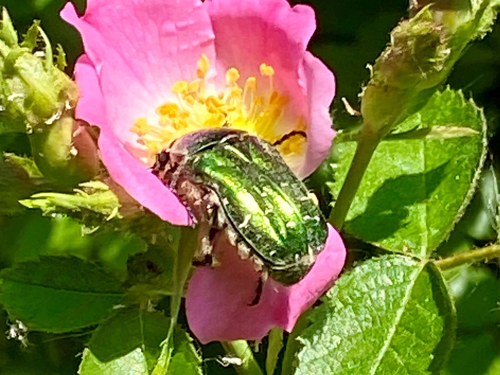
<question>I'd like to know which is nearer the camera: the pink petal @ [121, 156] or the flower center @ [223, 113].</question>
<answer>The pink petal</answer>
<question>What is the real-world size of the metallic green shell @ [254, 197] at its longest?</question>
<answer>1.6 cm</answer>
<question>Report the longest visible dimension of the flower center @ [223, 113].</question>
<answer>1.7 cm</answer>
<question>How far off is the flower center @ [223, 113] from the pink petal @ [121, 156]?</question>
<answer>2.7 cm</answer>
